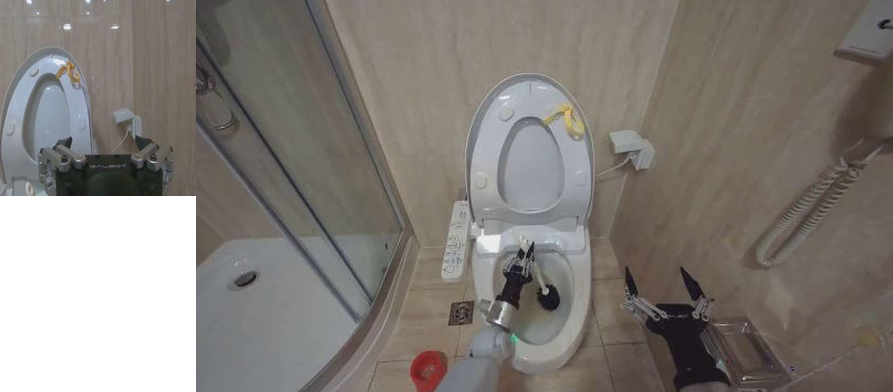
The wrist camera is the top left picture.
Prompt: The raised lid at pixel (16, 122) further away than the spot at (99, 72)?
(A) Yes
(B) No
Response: (B) No

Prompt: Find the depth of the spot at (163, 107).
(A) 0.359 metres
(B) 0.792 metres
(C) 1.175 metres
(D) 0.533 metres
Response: (D) 0.533 metres

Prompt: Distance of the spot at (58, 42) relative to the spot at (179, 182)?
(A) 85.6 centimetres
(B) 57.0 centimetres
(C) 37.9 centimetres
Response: (A) 85.6 centimetres

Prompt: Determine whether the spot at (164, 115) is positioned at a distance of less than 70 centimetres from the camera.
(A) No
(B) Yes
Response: (B) Yes

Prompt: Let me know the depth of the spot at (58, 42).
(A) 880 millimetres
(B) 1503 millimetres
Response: (A) 880 millimetres

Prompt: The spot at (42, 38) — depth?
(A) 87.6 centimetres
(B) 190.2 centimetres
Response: (A) 87.6 centimetres

